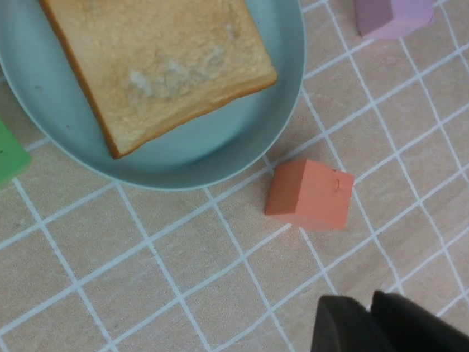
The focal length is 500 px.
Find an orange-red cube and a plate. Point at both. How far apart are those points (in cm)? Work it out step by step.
Orange-red cube: at (311, 188), depth ≈ 30.0 cm
Plate: at (210, 148), depth ≈ 31.5 cm
Offset across the image ≈ 6.4 cm
Depth offset = 31.5 − 30.0 = 1.5 cm
Total distance = √(offset across the image² + depth offset²) = √(6.4² + 1.5²) = 6.6 cm
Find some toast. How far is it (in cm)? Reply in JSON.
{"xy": [167, 56], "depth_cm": 29.1}
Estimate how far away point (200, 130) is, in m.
0.314
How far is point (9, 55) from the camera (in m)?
0.270
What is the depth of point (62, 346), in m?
0.279
